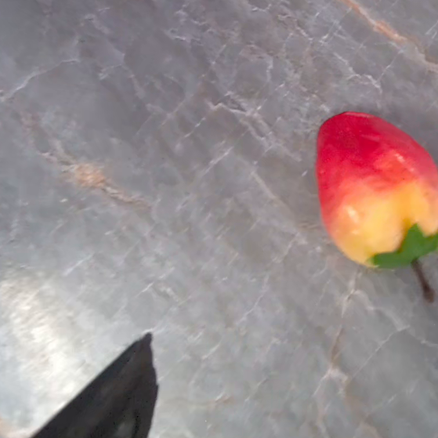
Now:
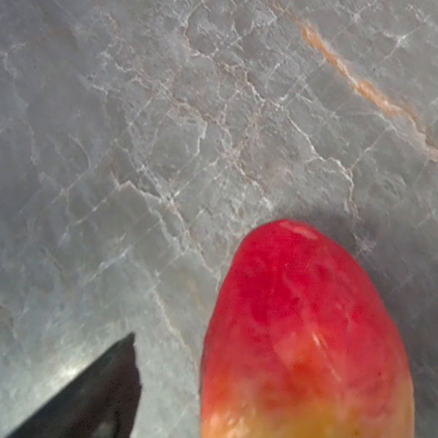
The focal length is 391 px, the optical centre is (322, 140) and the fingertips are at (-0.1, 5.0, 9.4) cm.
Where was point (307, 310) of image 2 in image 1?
[385, 145]
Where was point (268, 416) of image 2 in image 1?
[378, 195]
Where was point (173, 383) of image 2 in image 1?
[279, 229]
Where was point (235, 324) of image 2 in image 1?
[342, 158]
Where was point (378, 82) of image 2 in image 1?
[389, 21]
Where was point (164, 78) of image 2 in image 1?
[233, 27]
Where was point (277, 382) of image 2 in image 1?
[378, 178]
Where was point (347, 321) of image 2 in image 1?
[410, 147]
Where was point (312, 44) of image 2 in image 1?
out of view
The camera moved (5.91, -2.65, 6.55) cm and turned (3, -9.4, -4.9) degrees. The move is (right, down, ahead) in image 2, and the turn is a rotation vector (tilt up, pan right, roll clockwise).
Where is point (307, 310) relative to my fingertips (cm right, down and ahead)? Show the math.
Same point in image 1: (385, 145)
Lens distortion: small
With the camera's turn undone = (385, 145) rotated by (-3, 9.4, 4.9) degrees = (452, 175)
Shift in x = 452 - 307 = 145 px
Pixels from centre = 452 - 322 = 130 px
Depth = (focal length * move right - pixels from centre * move ahead) / shift = (391 * 5.91 - 130 * 6.55) / 145 = (2310.81 - 851.5) / 145 = 1459.31 / 145 = 10.1 cm
Right of the camera ≈ -0.4 cm
Down from the camera ≈ 4.1 cm
Offset = (right, down, depth) - fingertips = (-0.4, 4.1, 10.1) - (-0.1, 5.0, 9.4) = (-0.3, -0.9, 0.7) cm
Would closing now pinch that exact spot? maybe
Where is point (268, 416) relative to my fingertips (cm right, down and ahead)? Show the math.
Same point in image 1: (378, 195)
Lens distortion: small
With the camera's turn undone = (378, 195) rotated by (-3, 9.4, 4.9) degrees = (440, 226)
Shift in y = 226 - 416 = -190 px
Pixels from centre = 226 - 140 = 86 px
Depth = (focal length * move down - pixels from centre * move ahead) / shift = (391 * (-2.65) - 86 * 6.55) / (-190) = (-1036.15 - 563.3) / (-190) = -1599.45 / (-190) = 8.4 cm
Right of the camera ≈ -1.2 cm
Down from the camera ≈ 5.6 cm
Offset = (right, down, depth) - fingertips = (-1.2, 5.6, 8.4) - (-0.1, 5.0, 9.4) = (-1.1, 0.6, -1.0) cm
Would closing now pinch that exact spot? yes
